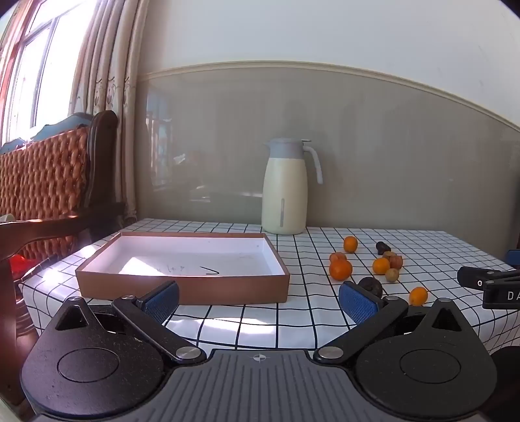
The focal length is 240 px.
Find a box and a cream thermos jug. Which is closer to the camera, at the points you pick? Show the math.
Box: at (215, 268), depth ~ 45.0 cm
Cream thermos jug: at (284, 200), depth ~ 66.7 cm
Comparison: 45.0 < 66.7
Closer to the camera: box
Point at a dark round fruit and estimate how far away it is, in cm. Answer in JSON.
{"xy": [382, 246], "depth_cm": 54.1}
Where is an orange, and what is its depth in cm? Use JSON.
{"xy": [340, 270], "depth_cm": 41.0}
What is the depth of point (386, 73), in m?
0.677
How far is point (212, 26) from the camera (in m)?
0.695
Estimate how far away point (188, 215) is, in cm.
84.7
